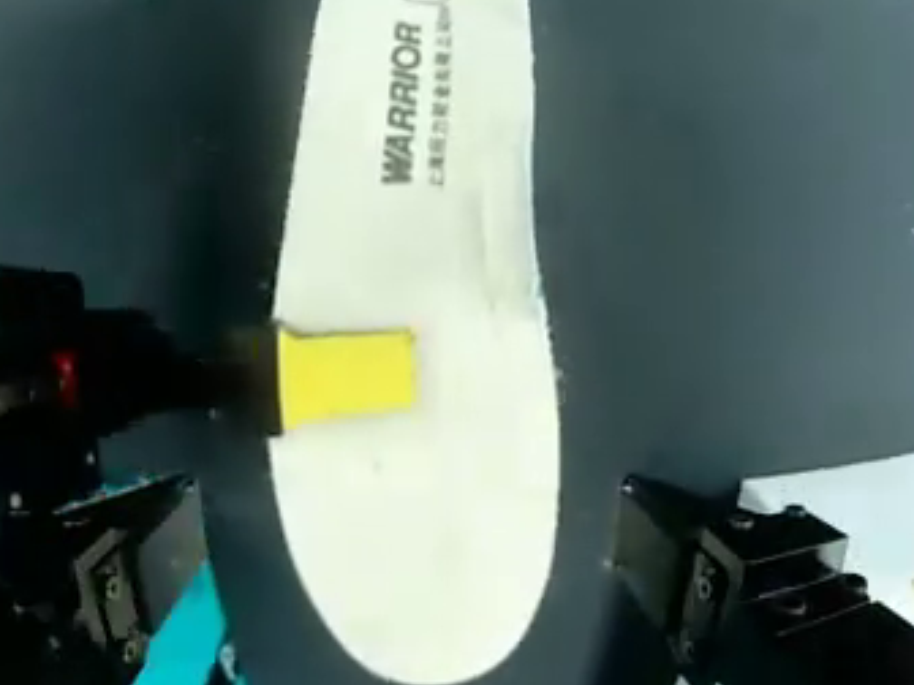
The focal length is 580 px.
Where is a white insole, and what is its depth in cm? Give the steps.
Pixel: (422, 515)
Edge pixels: (276, 300), (542, 300)
Apparent span = 542 − 276 = 266 px
Physical span ≈ 7.4 cm
Depth = focal length × physical span ÷ apparent span = 580 × 7.4 ÷ 266 = 16.1 cm
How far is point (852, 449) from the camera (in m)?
0.327
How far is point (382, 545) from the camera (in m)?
0.157
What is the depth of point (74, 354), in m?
0.130
